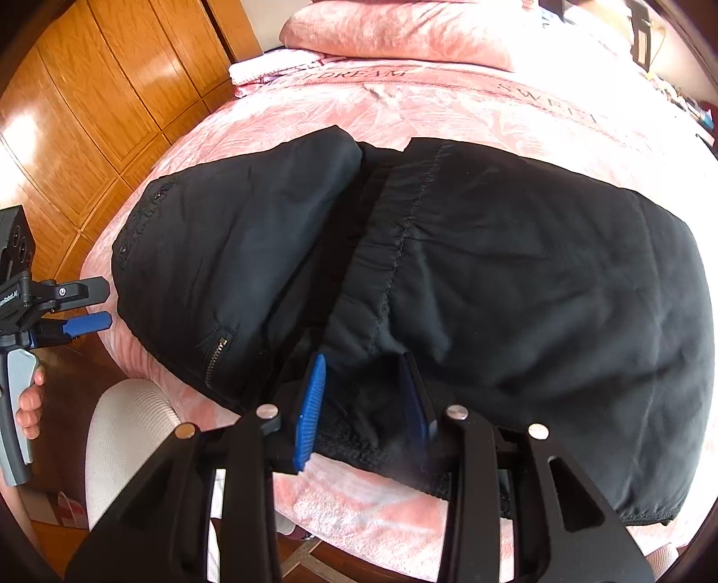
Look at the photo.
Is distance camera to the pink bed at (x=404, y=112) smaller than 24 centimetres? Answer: no
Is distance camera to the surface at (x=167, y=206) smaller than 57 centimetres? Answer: yes
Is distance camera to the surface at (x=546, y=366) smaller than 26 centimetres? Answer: yes
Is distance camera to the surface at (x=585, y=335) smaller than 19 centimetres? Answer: yes
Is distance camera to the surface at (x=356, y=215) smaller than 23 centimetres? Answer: yes
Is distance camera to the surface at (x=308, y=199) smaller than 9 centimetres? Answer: no
